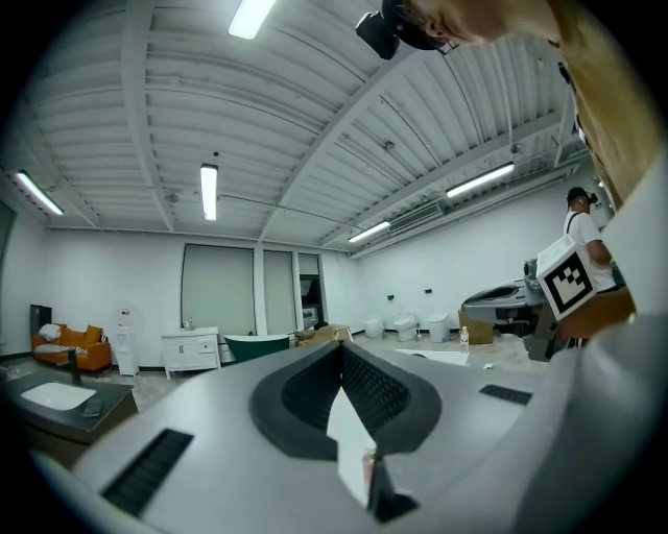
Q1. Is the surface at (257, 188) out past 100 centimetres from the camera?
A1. yep

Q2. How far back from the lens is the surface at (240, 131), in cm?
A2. 116.8 centimetres

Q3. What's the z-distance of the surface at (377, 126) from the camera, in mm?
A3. 1368 millimetres

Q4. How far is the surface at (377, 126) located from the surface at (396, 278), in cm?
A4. 367.3 centimetres

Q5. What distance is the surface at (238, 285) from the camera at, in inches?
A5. 122.5 inches

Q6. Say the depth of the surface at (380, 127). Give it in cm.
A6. 138.1 centimetres

